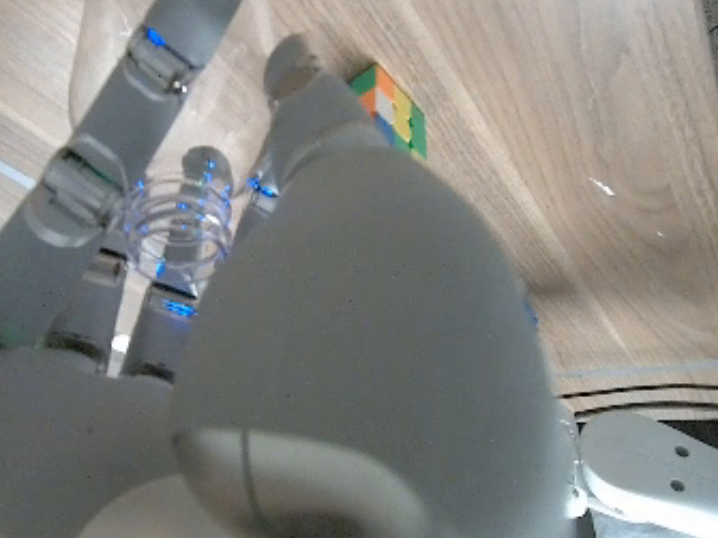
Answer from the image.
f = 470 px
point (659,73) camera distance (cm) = 31.2
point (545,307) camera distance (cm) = 56.0
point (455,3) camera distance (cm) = 26.9
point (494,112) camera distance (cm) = 33.3
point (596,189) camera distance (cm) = 39.7
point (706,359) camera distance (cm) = 65.0
